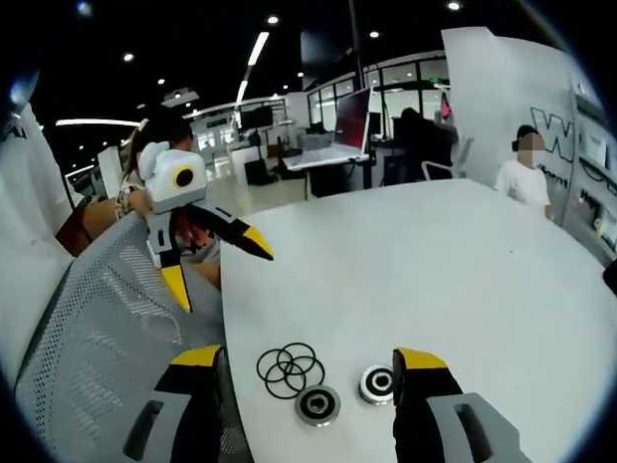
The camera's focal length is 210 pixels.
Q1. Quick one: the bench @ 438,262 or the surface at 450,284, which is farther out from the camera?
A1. The bench @ 438,262

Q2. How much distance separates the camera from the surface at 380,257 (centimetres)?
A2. 35.7cm

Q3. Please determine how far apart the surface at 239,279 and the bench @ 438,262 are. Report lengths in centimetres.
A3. 35.4cm

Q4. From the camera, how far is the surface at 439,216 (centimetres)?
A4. 48.9cm

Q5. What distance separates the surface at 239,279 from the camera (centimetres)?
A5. 33.6cm

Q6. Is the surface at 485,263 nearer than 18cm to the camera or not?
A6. No

